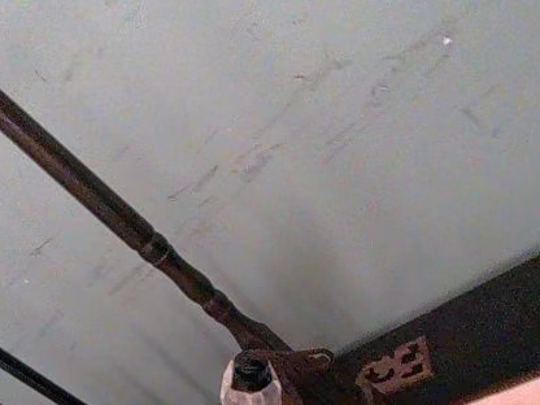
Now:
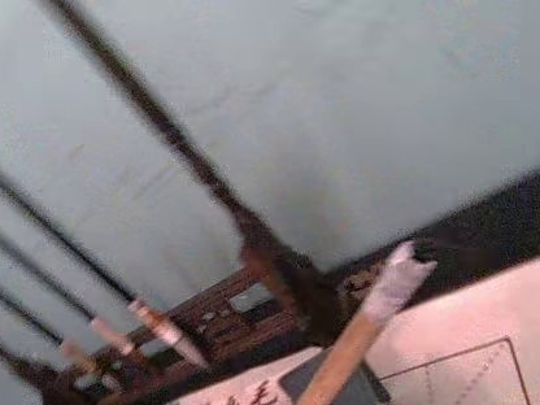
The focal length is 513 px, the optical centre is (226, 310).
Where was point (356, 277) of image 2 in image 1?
[377, 363]
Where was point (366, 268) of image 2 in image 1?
[388, 352]
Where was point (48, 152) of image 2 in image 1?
[9, 249]
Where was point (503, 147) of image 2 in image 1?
[536, 209]
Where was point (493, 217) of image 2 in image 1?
[534, 290]
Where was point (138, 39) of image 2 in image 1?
[102, 120]
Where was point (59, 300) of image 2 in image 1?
[36, 402]
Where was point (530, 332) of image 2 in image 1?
out of view
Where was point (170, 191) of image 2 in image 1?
[153, 281]
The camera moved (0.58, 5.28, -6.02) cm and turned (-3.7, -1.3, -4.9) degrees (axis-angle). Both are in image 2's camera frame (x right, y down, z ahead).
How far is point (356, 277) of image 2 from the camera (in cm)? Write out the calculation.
Match in image 1: (377, 363)
Lens distortion: small
Corrected for the turn = (377, 363) rotated by (3.7, 1.3, 4.9) degrees = (385, 343)
Shift in y = 343 - 277 = 66 px
Pixels from centre = 343 - 310 = 33 px
Depth = (focal length · move down - pixels from centre · move ahead) / shift = (513 · 5.28 - 33 · (-6.02)) / 66 = (2708.64 - (-198.66)) / 66 = 2907.3 / 66 = 44.1 cm
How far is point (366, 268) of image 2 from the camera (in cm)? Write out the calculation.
Match in image 1: (388, 352)
Lens distortion: small
Corrected for the turn = (388, 352) rotated by (3.7, 1.3, 4.9) degrees = (397, 333)
Shift in y = 333 - 268 = 65 px
Pixels from centre = 333 - 310 = 23 px
Depth = (focal length · move down - pixels from centre · move ahead) / shift = (513 · 5.28 - 23 · (-6.02)) / 65 = (2708.64 - (-138.46)) / 65 = 2847.1 / 65 = 43.8 cm
